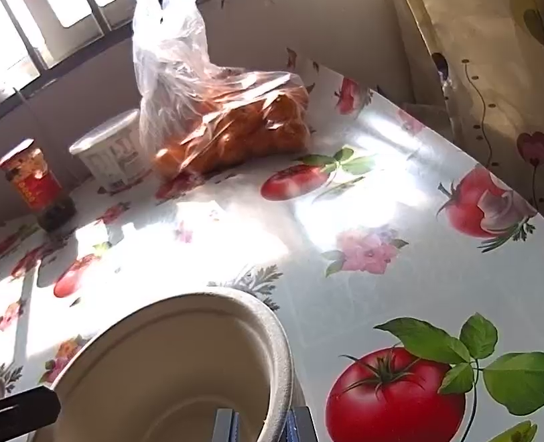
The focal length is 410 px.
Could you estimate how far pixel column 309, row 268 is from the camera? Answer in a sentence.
Pixel column 309, row 268 appears at a camera distance of 11.2 in.
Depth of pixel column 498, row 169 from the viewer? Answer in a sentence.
The camera is separated from pixel column 498, row 169 by 18.3 in.
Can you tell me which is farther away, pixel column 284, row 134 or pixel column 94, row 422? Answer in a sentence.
Out of pixel column 284, row 134 and pixel column 94, row 422, the one further from the camera is pixel column 284, row 134.
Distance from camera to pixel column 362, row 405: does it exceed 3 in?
yes
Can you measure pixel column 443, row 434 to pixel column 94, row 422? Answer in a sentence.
Pixel column 443, row 434 and pixel column 94, row 422 sit about 6.7 in from each other.
